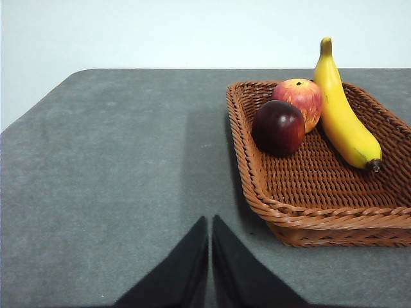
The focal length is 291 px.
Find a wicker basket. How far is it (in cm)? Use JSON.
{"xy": [302, 212], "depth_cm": 20.8}
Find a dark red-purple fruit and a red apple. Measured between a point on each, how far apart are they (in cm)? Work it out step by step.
Dark red-purple fruit: at (277, 127), depth ≈ 33.2 cm
Red apple: at (298, 99), depth ≈ 36.7 cm
Offset across the image ≈ 5.2 cm
Depth offset = 36.7 − 33.2 = 3.5 cm
Total distance = √(offset across the image² + depth offset²) = √(5.2² + 3.5²) = 6.3 cm
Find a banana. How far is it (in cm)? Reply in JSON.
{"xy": [340, 112], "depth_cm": 37.1}
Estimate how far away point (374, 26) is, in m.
0.67
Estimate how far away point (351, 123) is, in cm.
35.2
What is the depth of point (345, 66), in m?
0.72
